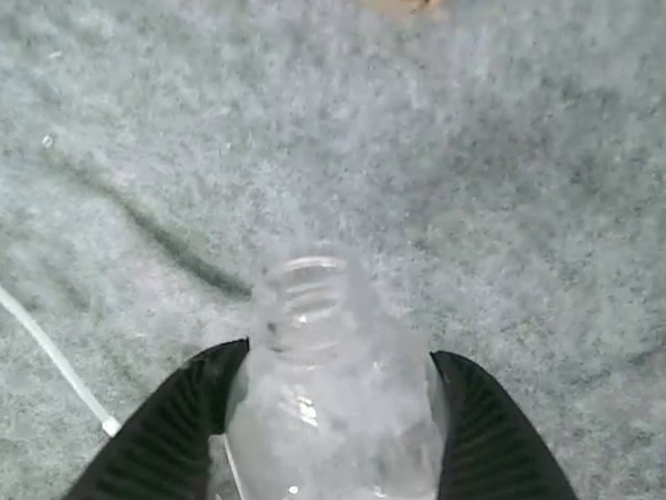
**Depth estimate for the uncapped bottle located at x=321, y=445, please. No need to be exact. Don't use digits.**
One hundred seventeen millimetres

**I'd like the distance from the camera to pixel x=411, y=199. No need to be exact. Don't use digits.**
One hundred seventy-five millimetres

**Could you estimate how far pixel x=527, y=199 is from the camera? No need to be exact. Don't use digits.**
One hundred seventy-three millimetres

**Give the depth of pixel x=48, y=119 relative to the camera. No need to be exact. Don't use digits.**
One hundred seventy-two millimetres

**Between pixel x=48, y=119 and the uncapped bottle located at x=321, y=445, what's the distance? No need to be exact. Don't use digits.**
One hundred twenty-two millimetres

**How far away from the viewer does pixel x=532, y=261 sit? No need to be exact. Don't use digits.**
One hundred seventy-nine millimetres

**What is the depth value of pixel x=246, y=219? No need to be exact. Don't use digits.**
One hundred seventy-nine millimetres

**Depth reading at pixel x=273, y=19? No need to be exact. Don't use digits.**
One hundred sixty-one millimetres

